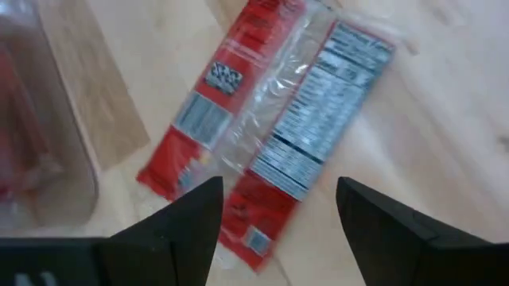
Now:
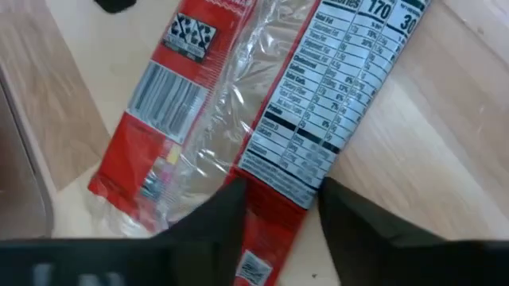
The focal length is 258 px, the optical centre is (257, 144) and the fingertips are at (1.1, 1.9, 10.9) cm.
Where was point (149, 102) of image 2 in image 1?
[190, 120]
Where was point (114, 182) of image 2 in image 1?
[157, 175]
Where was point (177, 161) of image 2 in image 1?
[207, 162]
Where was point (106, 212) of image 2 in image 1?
[149, 198]
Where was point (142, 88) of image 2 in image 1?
[186, 110]
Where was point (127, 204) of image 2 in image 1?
[165, 190]
